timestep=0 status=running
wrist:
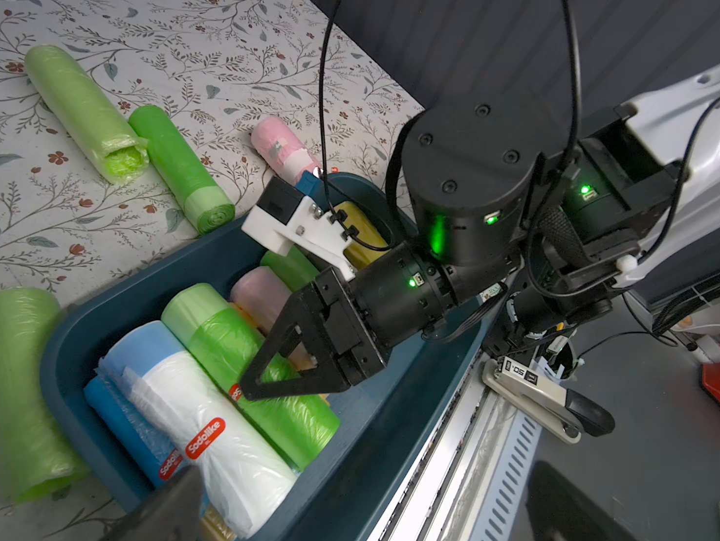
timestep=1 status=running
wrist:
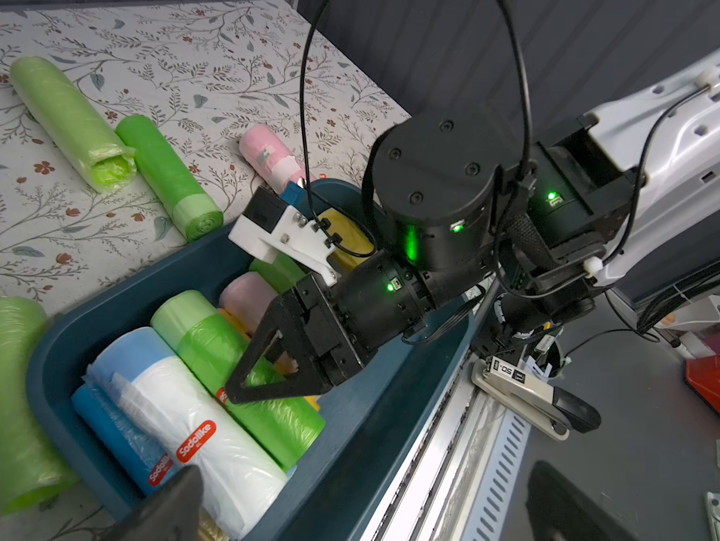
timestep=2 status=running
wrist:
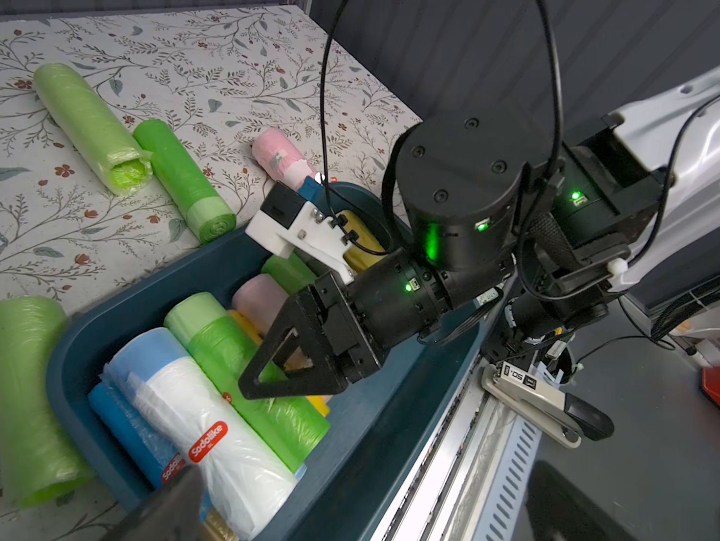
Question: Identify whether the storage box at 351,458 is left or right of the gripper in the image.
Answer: left

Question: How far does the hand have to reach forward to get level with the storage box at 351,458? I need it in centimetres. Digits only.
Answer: 15.6

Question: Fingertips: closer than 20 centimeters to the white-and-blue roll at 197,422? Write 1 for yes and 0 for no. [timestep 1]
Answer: 1

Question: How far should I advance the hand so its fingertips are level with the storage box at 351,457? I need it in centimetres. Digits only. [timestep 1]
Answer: 15.3

